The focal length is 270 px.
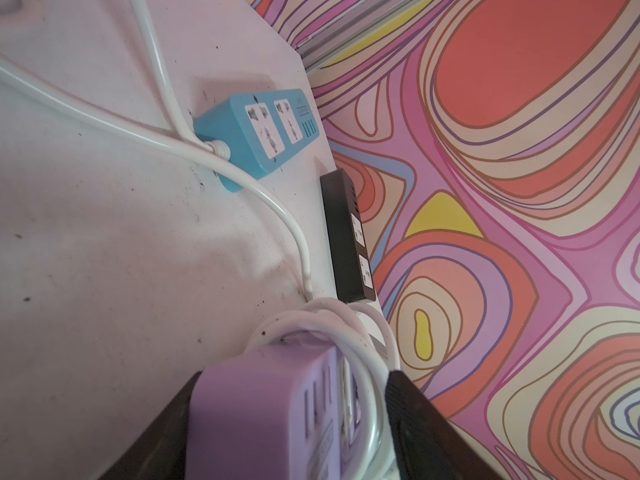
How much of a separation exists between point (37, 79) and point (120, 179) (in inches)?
1.57

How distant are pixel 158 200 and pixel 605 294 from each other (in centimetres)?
57.3

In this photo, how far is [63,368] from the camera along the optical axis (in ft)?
0.26

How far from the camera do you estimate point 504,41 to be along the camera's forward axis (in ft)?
1.32

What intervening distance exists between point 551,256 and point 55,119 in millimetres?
560

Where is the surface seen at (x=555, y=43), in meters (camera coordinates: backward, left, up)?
(-0.388, -0.316, 0.251)

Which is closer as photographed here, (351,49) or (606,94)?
(606,94)

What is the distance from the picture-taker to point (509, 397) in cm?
48.7

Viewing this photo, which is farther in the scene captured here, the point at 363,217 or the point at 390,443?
the point at 363,217

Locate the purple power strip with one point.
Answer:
(267, 407)

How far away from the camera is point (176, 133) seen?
0.488ft

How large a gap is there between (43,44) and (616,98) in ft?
1.89

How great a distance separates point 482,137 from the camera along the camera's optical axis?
1.417ft

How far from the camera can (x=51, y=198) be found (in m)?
0.09

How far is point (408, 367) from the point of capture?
1.760 ft

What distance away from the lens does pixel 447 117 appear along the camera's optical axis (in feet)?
1.45

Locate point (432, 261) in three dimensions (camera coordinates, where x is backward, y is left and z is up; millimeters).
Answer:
(-487, -193, -34)

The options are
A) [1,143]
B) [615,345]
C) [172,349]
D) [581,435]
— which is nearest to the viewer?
[1,143]
